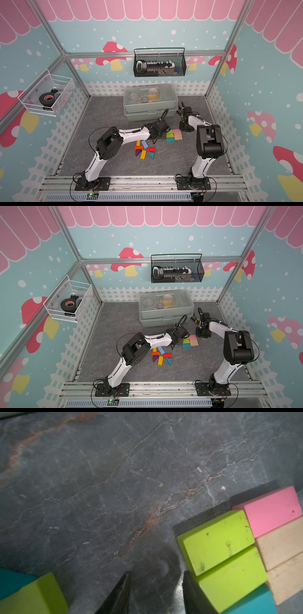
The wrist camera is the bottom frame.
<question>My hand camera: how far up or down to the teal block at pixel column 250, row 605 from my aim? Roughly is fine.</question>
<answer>Down 0.02 meters.</answer>
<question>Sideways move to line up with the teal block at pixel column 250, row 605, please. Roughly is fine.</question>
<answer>Right 0.08 meters.</answer>
